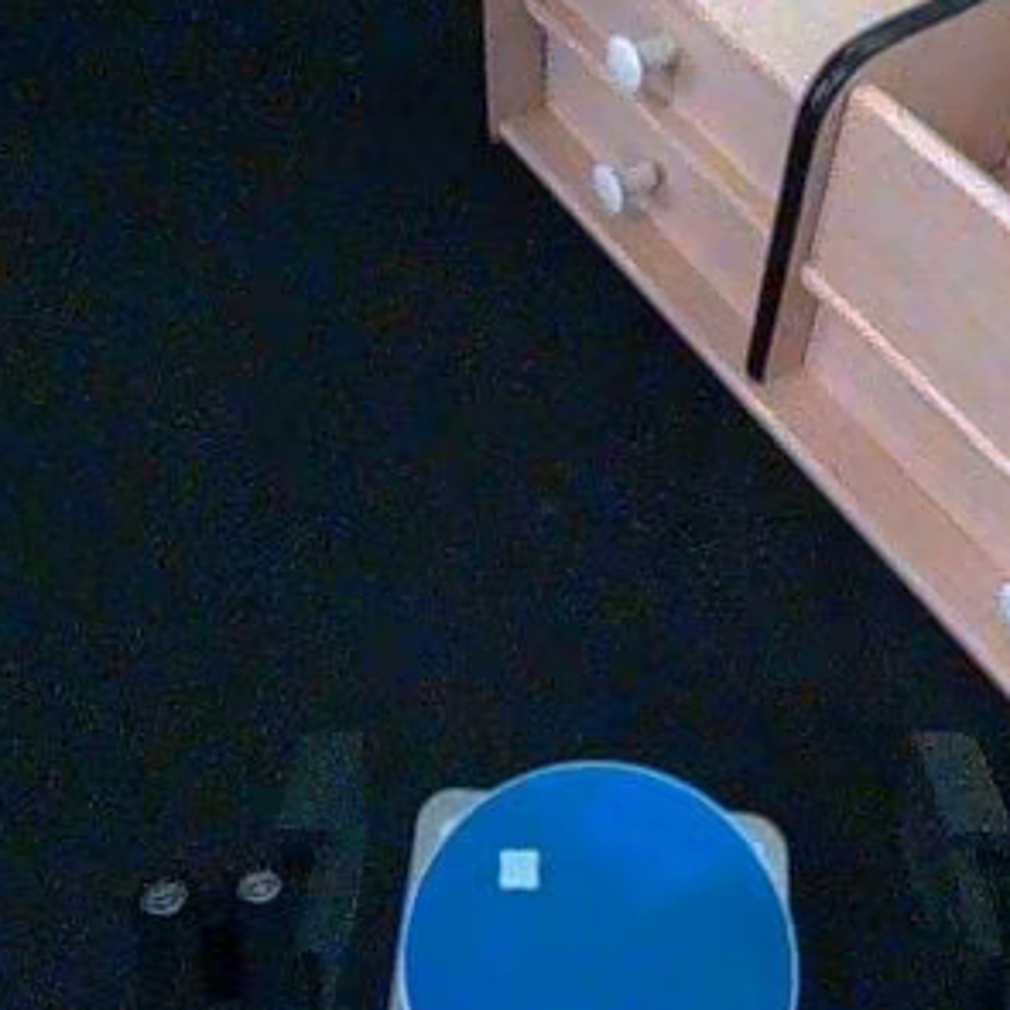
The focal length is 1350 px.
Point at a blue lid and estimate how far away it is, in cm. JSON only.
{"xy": [594, 912], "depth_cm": 18.4}
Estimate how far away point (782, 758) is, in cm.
25.6
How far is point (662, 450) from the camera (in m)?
0.30
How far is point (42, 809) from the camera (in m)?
0.24
